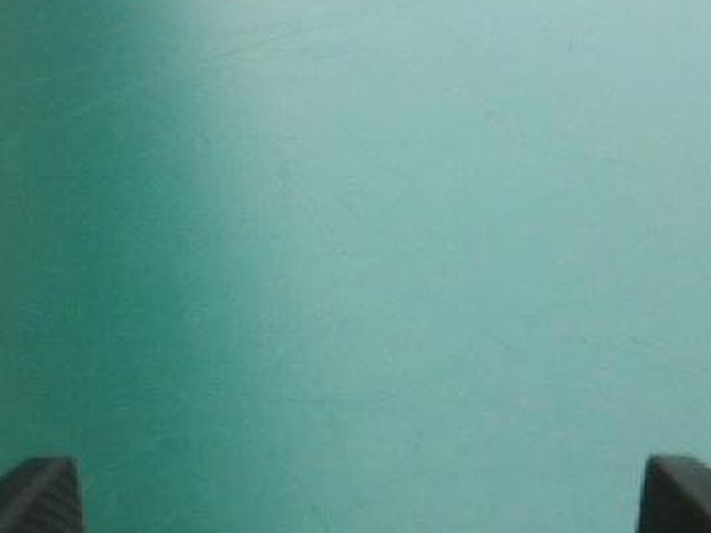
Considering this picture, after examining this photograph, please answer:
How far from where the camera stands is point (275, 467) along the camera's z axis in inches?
9.98

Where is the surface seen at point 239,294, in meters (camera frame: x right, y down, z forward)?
(-0.035, 0.009, 0.292)

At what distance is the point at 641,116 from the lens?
13.32 inches

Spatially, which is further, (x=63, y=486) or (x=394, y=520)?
(x=394, y=520)

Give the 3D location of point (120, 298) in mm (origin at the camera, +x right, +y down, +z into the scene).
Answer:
(-71, 10, 292)

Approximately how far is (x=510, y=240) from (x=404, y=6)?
0.420 feet

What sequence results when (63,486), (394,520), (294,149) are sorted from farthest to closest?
(294,149), (394,520), (63,486)

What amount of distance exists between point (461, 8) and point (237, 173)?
0.12 meters

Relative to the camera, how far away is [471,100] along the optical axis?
347 mm

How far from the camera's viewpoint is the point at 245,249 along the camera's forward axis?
0.996 ft

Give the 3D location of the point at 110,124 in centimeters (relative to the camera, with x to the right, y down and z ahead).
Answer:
(-8.7, -5.0, 34.4)

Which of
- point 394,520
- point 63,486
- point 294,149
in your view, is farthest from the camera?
point 294,149

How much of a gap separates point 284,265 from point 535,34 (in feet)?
0.48

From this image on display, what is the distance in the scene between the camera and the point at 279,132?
0.34 metres

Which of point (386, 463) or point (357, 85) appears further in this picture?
point (357, 85)

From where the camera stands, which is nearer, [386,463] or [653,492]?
[653,492]

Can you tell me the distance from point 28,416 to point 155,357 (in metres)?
0.04

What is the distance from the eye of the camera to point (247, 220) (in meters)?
0.31

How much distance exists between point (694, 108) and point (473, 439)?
15.7 cm

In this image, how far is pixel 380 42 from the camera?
1.214 feet

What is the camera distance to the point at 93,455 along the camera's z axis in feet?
0.84

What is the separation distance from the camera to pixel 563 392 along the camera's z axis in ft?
0.87

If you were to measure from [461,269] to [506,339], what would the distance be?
1.14 inches
